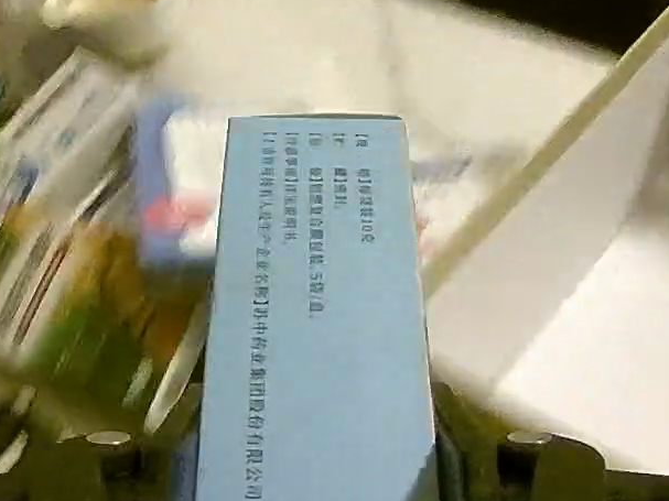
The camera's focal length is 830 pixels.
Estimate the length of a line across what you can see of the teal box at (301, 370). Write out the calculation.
Real size ≈ 3.2 cm
Opposite edges: (205, 370), (427, 370)
Size in the image = 427 - 205 = 222 px
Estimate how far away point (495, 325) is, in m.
0.33
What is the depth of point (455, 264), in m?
0.29
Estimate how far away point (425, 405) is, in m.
0.11
